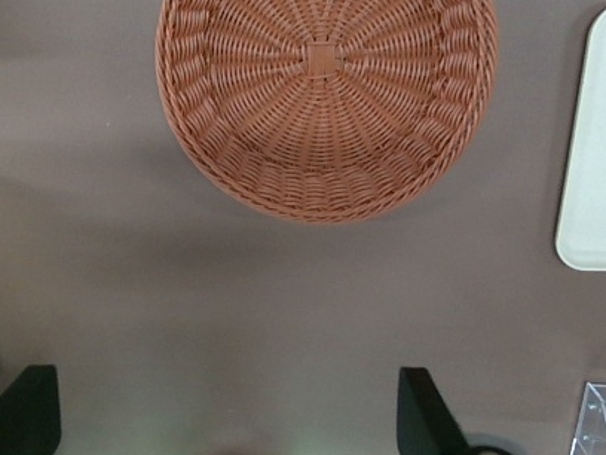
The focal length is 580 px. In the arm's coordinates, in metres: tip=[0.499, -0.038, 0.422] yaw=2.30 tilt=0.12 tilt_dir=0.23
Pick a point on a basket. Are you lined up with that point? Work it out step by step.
Basket: pixel (326, 34)
Spot straight below the gripper: (285, 129)
Gap right in the picture: about 0.038 m
Gap up in the picture: about 0.089 m
Picture right, in the arm's axes = (cos(yaw), sin(yaw)) = (cos(2.30), sin(2.30)) = (-0.666, 0.746)
Picture up, in the arm's axes = (-sin(yaw), cos(yaw)) = (-0.746, -0.666)
Move = gap right * picture right + gap up * picture up = 0.038 * (-0.666, 0.746) + 0.089 * (-0.746, -0.666) = (-0.092, -0.031) m
New position = tip + move = (0.499, -0.038) + (-0.092, -0.031) = (0.407, -0.069) m
Distance to move = sqrt((-0.092)^2 + (-0.031)^2) = 0.097 m
Lined up (within 0.02 m)? 0.097 >= 0.02, so no
